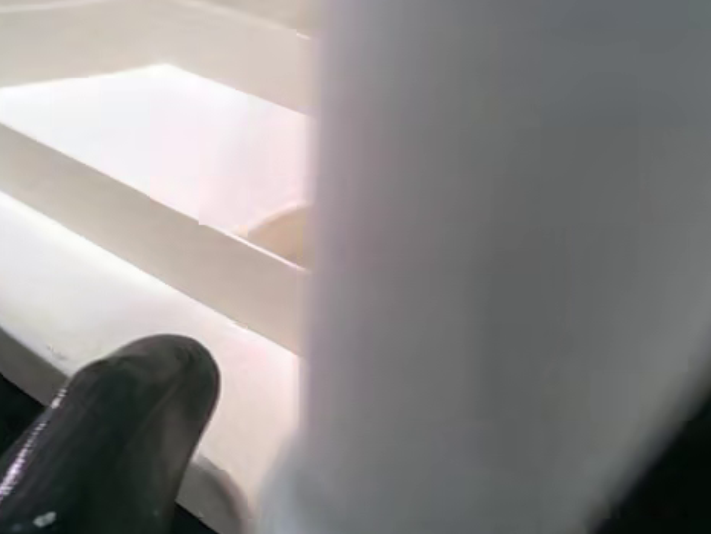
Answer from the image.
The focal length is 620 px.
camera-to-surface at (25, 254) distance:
0.157m.
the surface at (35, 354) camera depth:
0.139m.
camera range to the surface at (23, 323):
0.144m.
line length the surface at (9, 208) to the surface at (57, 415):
0.125m.
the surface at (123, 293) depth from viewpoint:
0.147m.
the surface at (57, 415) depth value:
0.063m.
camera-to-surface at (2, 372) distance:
0.139m.
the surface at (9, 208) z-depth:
0.166m.
